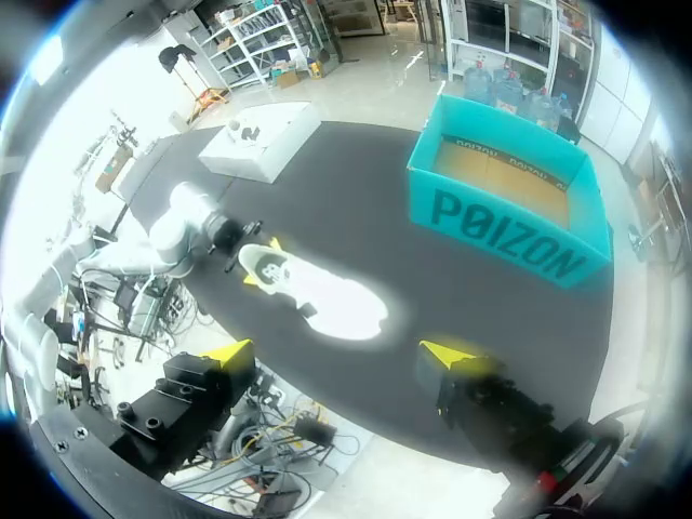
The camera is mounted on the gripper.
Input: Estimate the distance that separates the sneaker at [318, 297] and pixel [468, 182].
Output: That's roughly 419 millimetres.
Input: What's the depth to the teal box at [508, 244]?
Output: Roughly 325 millimetres from the viewpoint.
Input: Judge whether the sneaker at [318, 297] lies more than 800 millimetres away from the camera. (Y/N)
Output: N
